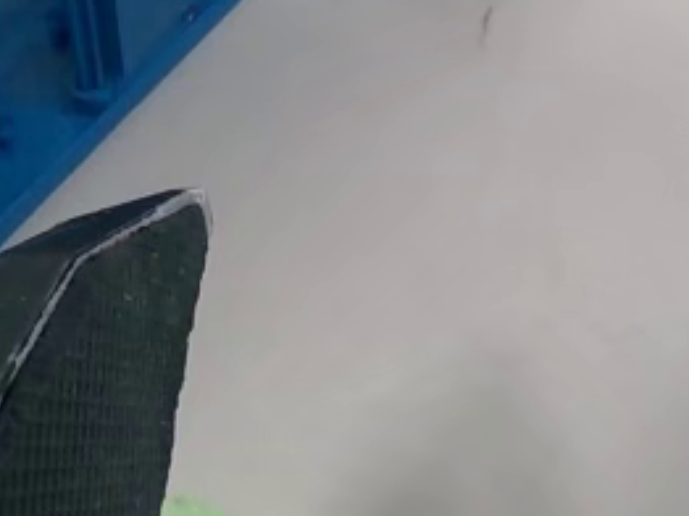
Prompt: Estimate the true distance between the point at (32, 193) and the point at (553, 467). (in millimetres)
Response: approx. 90 mm

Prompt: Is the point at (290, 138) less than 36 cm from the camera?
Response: yes

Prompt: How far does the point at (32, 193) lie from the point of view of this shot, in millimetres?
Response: approx. 171 mm

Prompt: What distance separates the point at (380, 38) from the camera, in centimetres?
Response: approx. 20.3 cm

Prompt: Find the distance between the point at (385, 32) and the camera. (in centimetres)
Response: approx. 20.4 cm

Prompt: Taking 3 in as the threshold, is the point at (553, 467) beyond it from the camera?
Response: yes

